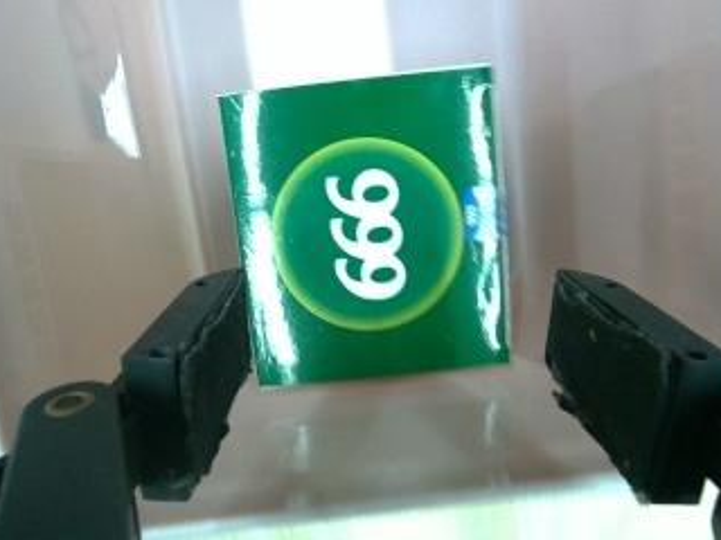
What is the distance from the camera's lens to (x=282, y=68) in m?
0.203

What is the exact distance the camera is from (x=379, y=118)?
0.132 metres

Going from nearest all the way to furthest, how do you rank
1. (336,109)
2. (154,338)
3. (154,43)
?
(154,338) < (336,109) < (154,43)

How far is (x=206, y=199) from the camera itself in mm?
212

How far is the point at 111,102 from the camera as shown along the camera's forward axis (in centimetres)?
20.1

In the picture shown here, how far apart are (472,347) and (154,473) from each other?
94 millimetres

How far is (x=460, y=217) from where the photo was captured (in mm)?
137

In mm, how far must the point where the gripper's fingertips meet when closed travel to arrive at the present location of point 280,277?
41

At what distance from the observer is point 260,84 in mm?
204

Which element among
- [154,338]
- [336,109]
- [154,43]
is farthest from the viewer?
[154,43]

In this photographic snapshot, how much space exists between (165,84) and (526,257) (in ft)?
0.565

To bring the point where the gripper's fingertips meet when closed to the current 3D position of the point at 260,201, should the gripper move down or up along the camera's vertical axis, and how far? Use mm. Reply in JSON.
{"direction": "up", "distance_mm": 26}

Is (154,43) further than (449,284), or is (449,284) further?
(154,43)

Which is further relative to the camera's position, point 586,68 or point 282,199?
point 586,68

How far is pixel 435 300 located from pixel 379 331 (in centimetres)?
1.8

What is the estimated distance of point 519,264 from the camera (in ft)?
0.721

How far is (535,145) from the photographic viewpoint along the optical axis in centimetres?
21.1

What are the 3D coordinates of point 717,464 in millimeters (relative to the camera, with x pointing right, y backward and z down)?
(50, -69, 27)

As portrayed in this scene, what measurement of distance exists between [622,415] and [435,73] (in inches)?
3.74

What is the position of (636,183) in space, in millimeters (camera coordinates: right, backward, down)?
(121, -215, -38)

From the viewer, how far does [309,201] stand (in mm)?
136

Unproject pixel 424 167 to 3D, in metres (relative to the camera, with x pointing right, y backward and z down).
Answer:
(0.018, -0.135, -0.028)

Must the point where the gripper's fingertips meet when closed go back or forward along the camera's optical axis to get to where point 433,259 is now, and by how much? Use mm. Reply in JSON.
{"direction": "forward", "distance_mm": 26}

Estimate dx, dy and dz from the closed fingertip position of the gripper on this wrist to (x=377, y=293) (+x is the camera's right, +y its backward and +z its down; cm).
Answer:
(-0.3, -2.7, 0.0)

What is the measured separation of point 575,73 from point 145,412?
0.686 ft

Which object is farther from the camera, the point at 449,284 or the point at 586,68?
the point at 586,68

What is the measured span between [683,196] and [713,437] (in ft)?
0.590
